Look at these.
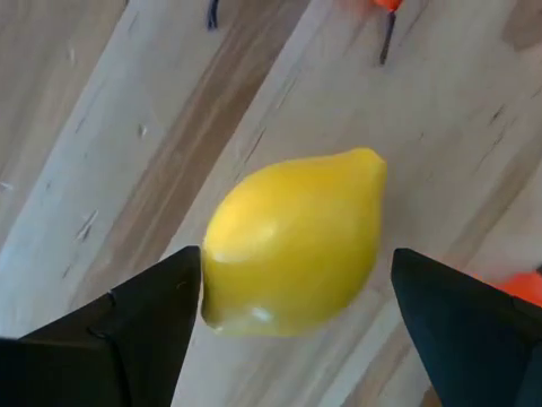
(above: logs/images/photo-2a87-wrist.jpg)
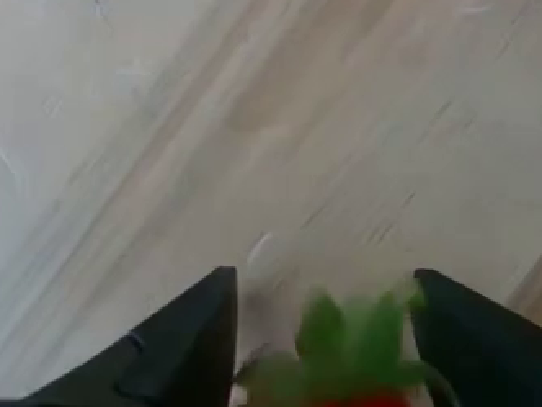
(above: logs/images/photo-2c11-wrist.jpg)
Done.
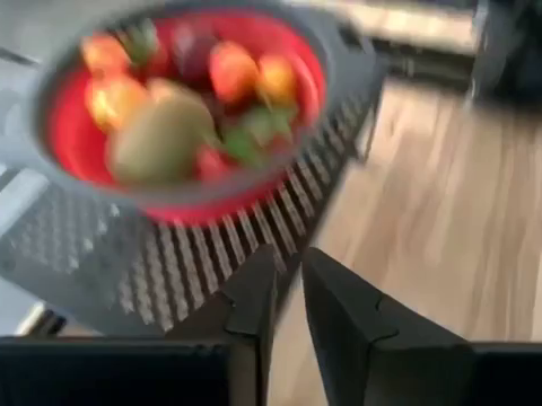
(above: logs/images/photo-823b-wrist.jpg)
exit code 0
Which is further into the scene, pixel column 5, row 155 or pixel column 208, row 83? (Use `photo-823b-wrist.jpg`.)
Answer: pixel column 208, row 83
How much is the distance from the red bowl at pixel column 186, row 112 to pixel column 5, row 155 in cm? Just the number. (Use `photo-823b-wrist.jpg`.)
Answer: 10.6
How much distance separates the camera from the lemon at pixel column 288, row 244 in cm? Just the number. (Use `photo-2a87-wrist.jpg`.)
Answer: 8.3
